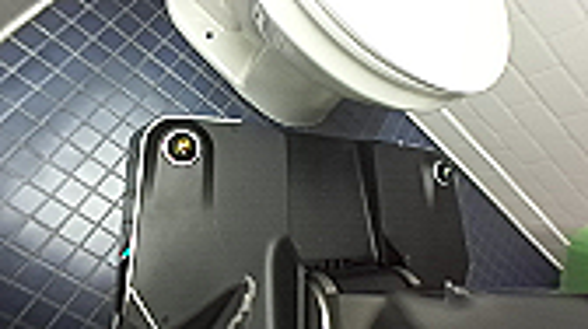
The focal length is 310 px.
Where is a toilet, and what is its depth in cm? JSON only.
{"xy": [407, 54], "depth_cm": 42.8}
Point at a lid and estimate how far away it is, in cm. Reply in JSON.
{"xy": [439, 36], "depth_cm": 46.0}
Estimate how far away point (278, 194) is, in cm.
52.0
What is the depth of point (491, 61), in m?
0.49
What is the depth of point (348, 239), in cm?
58.2
